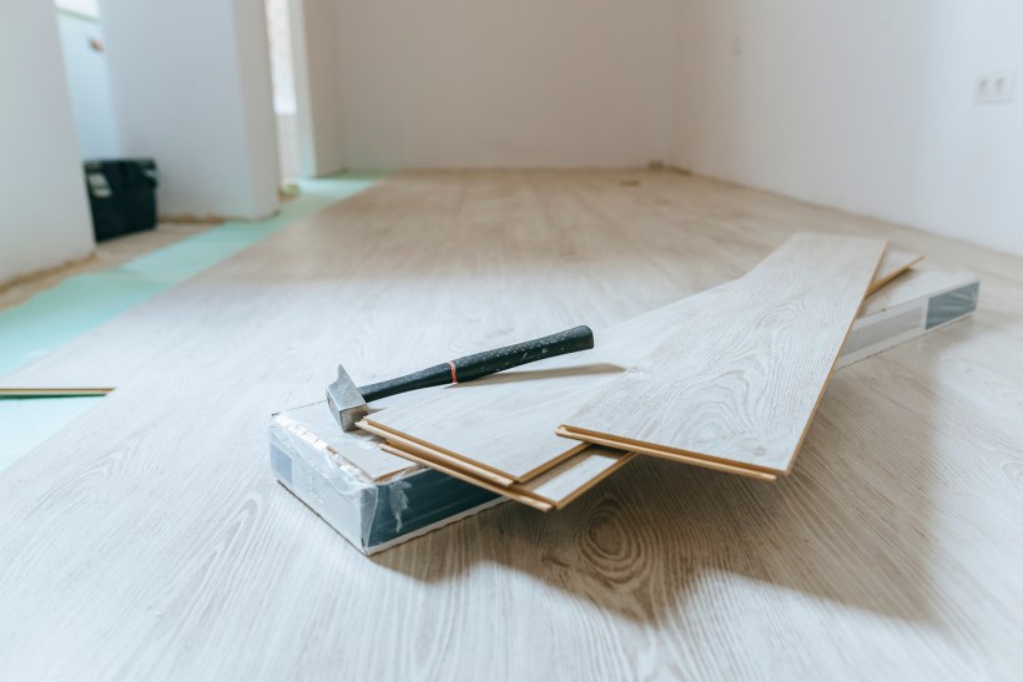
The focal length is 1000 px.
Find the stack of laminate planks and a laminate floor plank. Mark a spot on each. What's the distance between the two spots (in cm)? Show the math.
Stack of laminate planks: at (660, 384), depth ≈ 119.8 cm
Laminate floor plank: at (545, 394), depth ≈ 122.5 cm
Gap across the image ≈ 13.8 cm
Depth gap = 122.5 - 119.8 = 2.7 cm
Straight-line distance = √(gap across the image² + depth gap²) = √(13.8² + 2.7²) = 14.1 cm
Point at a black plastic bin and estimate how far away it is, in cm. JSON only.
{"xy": [121, 196], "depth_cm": 315.8}
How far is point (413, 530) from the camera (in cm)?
108.0
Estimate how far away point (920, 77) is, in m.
3.023
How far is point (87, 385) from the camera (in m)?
1.550
